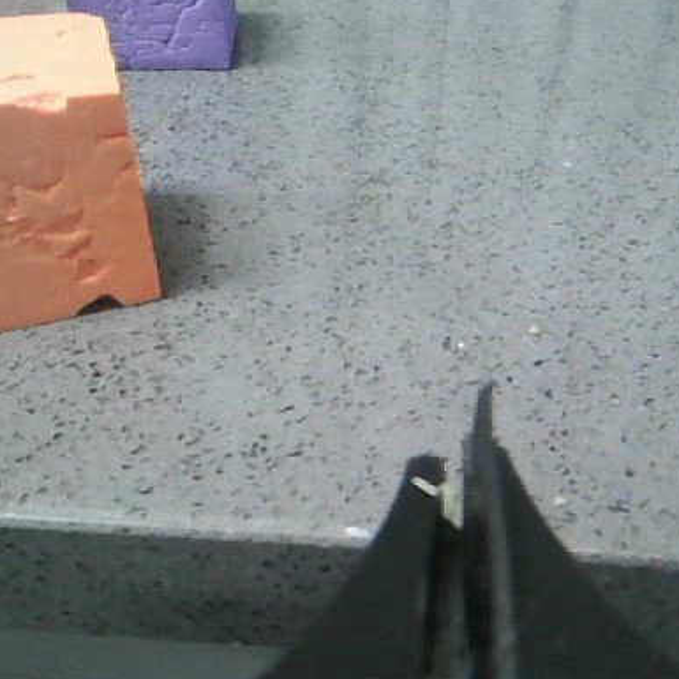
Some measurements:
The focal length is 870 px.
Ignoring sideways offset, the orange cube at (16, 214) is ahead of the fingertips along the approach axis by 10 centimetres.
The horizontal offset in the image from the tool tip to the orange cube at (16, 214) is 10 centimetres to the left.
